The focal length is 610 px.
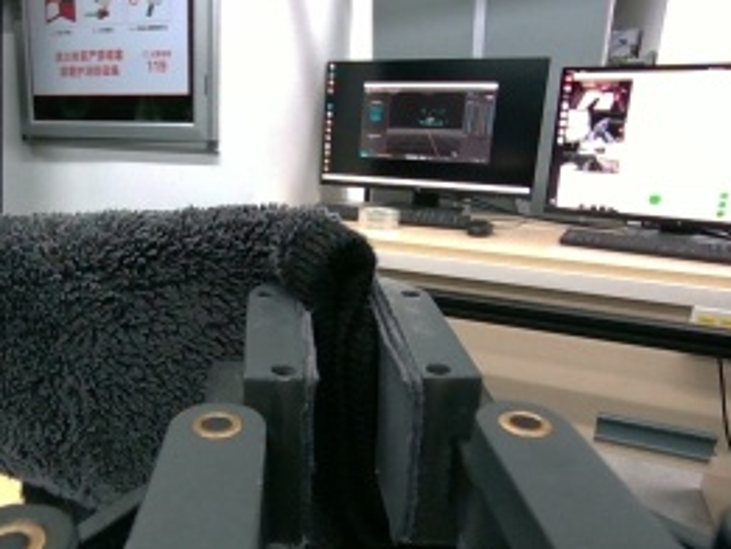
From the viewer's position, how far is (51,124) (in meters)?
1.585

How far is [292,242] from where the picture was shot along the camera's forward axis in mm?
93

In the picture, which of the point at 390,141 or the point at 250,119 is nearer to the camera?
the point at 250,119

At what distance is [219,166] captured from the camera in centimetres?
148.8

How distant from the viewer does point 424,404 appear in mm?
75

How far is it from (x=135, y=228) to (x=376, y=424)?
0.173ft

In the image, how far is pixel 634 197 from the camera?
5.176 feet

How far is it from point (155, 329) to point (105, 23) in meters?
1.641

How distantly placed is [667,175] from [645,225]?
0.134 meters

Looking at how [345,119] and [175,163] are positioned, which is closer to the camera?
[175,163]

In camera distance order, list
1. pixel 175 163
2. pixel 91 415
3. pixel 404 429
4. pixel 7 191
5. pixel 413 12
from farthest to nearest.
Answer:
1. pixel 413 12
2. pixel 7 191
3. pixel 175 163
4. pixel 91 415
5. pixel 404 429

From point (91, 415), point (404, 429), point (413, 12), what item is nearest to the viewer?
point (404, 429)

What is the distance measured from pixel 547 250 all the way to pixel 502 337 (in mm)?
213

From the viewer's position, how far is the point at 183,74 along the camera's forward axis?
1444 mm

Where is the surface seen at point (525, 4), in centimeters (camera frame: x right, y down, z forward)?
(43.5, -75.2, 178.3)

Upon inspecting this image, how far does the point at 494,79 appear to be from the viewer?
5.468ft

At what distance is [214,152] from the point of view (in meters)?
1.483

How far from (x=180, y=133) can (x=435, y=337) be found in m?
1.515

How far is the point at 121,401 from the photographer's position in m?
0.103

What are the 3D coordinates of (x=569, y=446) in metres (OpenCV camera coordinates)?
(0.021, 0.018, 0.068)

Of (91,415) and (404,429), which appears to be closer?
(404,429)

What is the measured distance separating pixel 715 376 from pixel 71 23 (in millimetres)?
1683

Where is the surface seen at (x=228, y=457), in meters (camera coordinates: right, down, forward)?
(-0.013, 0.018, 0.057)
